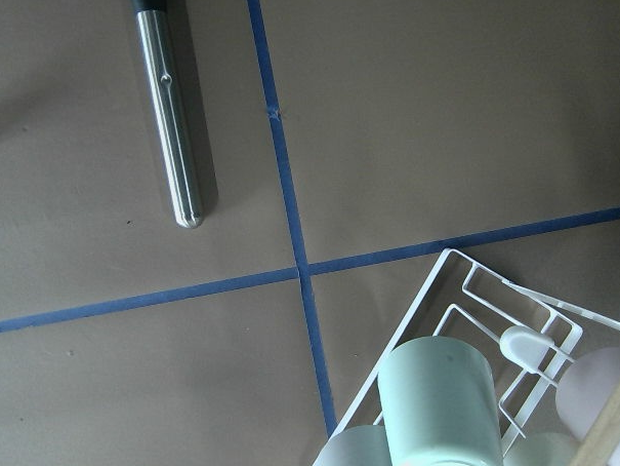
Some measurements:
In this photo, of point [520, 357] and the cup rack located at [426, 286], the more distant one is the cup rack located at [426, 286].
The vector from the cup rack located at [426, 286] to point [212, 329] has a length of 18.4 centimetres.
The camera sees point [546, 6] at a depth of 39.4 centimetres.
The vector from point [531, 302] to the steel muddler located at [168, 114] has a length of 33.8 centimetres.
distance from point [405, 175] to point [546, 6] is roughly 18.3 centimetres
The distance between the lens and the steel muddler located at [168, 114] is 37.6 centimetres.
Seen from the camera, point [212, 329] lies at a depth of 40.4 centimetres.
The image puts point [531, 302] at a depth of 40.6 centimetres.
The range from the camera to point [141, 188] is 39.7 centimetres.
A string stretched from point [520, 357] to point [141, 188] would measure 30.8 centimetres.
